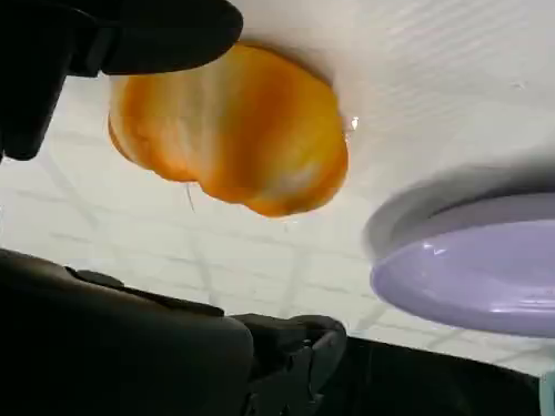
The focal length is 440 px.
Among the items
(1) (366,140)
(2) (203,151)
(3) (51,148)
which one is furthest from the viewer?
(3) (51,148)

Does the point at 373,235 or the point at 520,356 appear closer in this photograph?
the point at 373,235

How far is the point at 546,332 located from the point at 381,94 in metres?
0.248

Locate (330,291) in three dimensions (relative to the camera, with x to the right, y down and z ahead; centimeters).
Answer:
(5.0, 7.9, 41.1)

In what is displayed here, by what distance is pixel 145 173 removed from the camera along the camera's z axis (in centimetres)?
27.5

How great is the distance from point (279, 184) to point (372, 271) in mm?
130

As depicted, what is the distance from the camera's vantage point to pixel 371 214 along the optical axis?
0.266 meters

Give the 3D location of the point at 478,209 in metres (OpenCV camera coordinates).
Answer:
(0.096, 0.001, 0.211)

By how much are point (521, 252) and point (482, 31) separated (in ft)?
0.577

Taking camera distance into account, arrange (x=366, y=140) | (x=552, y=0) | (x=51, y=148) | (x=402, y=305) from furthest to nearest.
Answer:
(x=402, y=305) > (x=51, y=148) > (x=366, y=140) > (x=552, y=0)

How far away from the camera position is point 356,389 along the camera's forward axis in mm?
871

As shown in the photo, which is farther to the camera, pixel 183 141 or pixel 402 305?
pixel 402 305

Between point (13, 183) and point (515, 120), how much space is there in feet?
1.108

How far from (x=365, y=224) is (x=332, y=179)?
96 mm

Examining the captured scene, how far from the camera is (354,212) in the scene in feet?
0.880

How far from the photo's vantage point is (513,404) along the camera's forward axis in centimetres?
88.4

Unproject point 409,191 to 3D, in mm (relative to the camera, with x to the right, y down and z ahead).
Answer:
(70, -9, 236)

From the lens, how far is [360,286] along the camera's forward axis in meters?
0.386

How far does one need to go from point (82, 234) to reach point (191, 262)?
0.347ft

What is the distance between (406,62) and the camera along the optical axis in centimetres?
16.2

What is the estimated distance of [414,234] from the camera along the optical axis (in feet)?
0.780

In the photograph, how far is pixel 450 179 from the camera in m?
0.219

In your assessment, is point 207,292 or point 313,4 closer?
point 313,4
